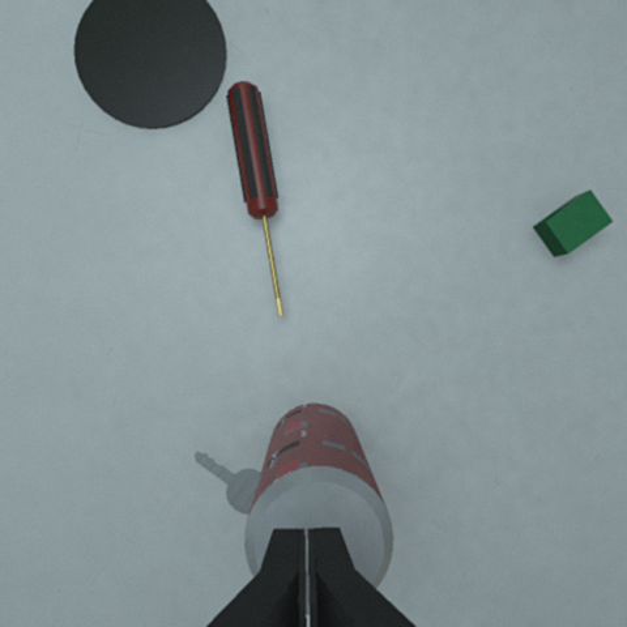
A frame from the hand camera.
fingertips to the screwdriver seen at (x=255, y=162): 21.4 cm.
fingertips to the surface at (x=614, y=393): 25.1 cm.
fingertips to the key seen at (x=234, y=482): 16.9 cm.
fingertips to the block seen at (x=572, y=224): 24.4 cm.
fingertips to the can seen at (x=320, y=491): 3.1 cm.
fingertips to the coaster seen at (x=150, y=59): 28.8 cm.
